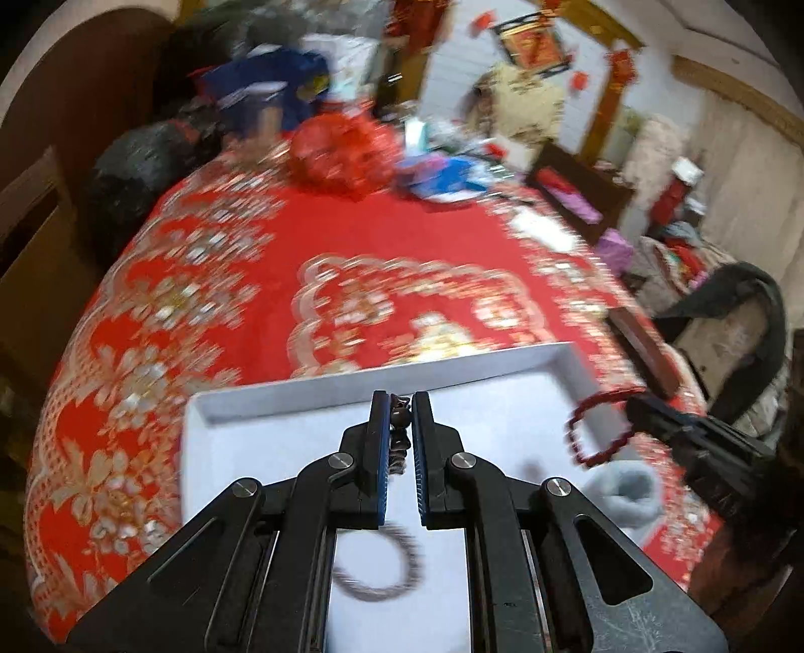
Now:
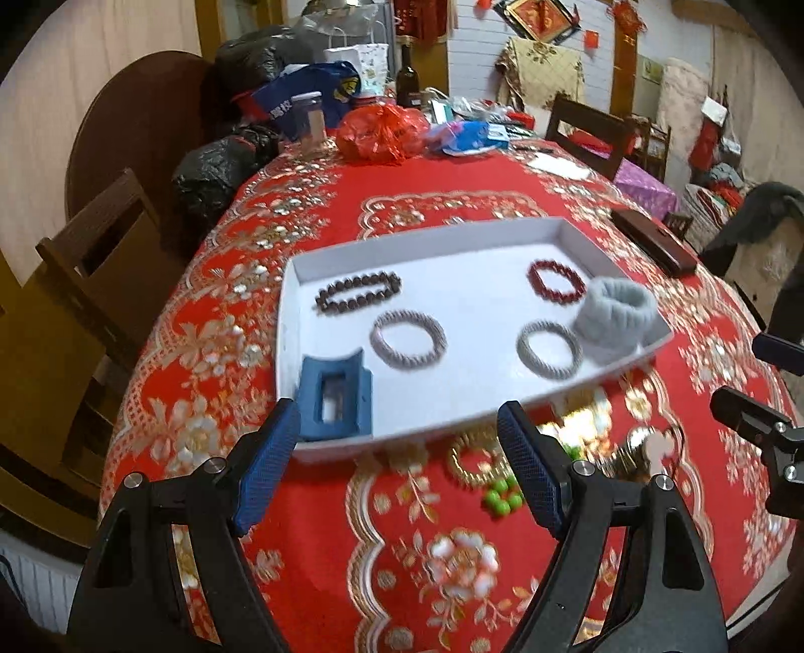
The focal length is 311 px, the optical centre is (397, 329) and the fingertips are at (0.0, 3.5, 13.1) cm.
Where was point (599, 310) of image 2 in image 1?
[610, 513]
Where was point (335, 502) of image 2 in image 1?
out of view
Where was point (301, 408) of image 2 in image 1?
out of view
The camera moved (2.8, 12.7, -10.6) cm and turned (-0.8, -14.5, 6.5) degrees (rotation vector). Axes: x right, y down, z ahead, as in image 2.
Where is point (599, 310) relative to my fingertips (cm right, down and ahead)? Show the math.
Same point in image 1: (610, 513)
Lens distortion: too large to triangulate
Depth ~ 22.3 cm
Right of the camera ~ 17.1 cm
Down from the camera ~ -1.6 cm
Offset = (right, down, depth) - fingertips = (17.1, -1.6, 22.3) - (0.0, 3.5, 13.1) = (17.1, -5.1, 9.2) cm
Between the fingers? no
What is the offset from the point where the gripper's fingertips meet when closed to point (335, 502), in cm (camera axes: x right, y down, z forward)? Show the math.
Same point in image 1: out of view, so can't triangulate
Depth ~ 17.7 cm
Right of the camera ~ -4.1 cm
Down from the camera ~ 11.3 cm
Offset = (right, down, depth) - fingertips = (-4.1, 11.3, 17.7) - (0.0, 3.5, 13.1) = (-4.1, 7.8, 4.6) cm
Between the fingers? no
